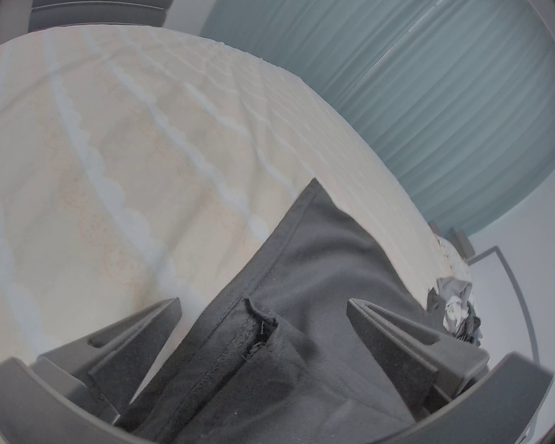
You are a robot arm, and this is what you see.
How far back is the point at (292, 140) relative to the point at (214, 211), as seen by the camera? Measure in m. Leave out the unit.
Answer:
0.151
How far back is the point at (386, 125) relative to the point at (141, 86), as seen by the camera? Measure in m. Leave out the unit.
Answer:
1.079
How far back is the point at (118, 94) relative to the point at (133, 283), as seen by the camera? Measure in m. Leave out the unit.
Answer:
0.037
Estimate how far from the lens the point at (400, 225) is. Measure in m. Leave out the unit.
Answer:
0.458
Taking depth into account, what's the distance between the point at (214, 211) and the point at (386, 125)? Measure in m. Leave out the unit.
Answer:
1.608
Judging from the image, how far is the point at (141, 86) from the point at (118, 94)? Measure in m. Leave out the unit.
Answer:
0.035
